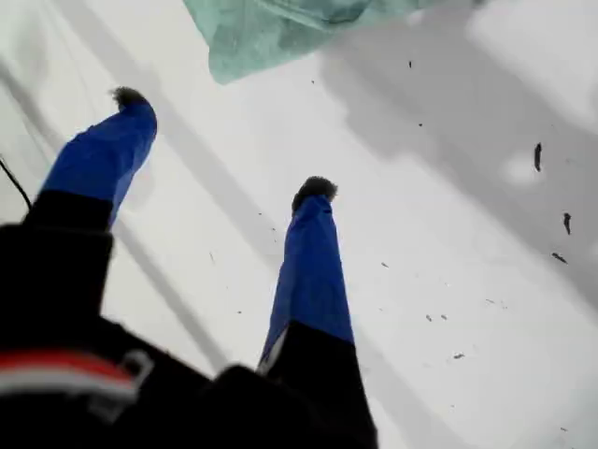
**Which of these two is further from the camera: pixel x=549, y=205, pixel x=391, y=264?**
pixel x=391, y=264

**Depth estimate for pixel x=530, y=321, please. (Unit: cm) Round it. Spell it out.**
twenty-one centimetres

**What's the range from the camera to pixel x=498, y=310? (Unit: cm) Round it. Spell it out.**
twenty-two centimetres

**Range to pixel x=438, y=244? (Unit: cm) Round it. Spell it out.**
twenty-two centimetres

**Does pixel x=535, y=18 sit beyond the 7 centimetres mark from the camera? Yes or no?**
yes

